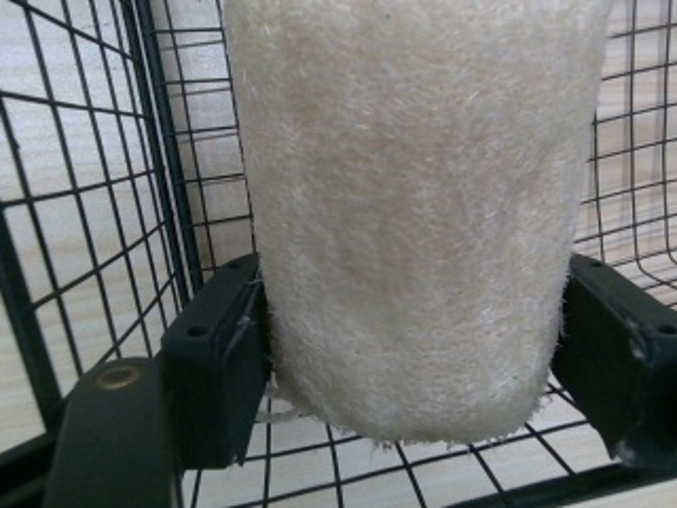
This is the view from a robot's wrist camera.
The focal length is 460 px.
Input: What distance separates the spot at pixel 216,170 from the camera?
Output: 0.136 m
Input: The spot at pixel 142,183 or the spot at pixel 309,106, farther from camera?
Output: the spot at pixel 142,183
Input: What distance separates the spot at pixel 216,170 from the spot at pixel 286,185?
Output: 0.080 m
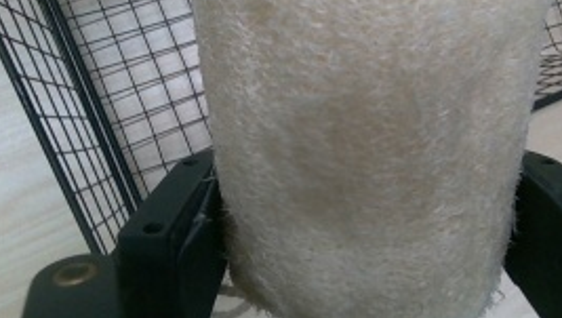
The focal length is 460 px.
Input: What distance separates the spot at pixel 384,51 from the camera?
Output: 0.053 m
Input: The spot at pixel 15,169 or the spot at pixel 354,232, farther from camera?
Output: the spot at pixel 15,169
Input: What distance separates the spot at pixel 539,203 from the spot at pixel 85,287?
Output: 0.073 m
